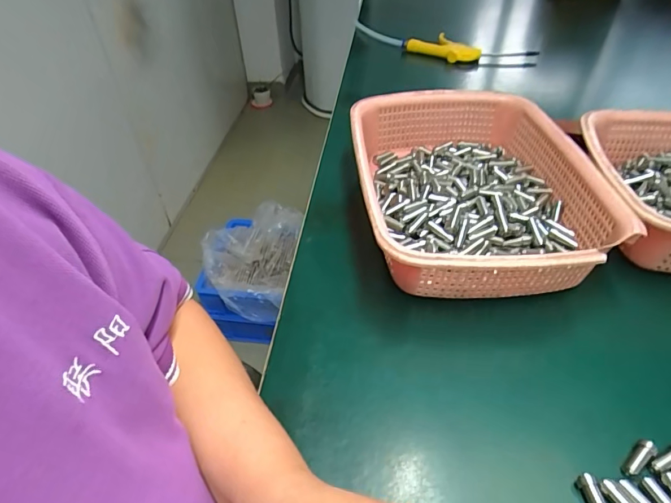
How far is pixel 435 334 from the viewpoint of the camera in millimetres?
357

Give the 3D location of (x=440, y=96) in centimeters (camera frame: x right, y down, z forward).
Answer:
(12.5, -18.5, 52.1)

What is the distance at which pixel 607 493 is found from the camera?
0.262 meters

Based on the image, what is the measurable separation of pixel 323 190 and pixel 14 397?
364mm

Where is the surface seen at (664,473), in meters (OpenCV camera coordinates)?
(0.200, 0.136, 0.267)

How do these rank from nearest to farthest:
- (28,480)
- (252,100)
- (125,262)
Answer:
(28,480), (125,262), (252,100)

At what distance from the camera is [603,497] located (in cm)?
26.1

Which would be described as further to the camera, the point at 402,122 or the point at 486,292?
the point at 402,122

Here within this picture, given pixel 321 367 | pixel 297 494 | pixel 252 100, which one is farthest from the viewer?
pixel 252 100

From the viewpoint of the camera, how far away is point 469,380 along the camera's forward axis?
1.082 ft

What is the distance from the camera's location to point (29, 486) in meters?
0.160

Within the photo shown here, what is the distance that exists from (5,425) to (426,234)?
326 millimetres

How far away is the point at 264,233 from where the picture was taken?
126.1 cm

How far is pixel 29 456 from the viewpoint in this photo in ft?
0.531

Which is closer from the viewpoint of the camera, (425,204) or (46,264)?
(46,264)

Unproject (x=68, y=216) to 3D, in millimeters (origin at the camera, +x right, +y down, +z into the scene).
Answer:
(-129, -17, 212)

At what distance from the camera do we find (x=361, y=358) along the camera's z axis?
34.5 cm

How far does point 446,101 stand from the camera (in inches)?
20.57

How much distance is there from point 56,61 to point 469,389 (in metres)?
1.615

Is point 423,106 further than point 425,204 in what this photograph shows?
Yes

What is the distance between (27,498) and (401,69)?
0.928 m

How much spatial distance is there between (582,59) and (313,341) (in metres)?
0.997

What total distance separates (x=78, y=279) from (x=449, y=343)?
0.265m
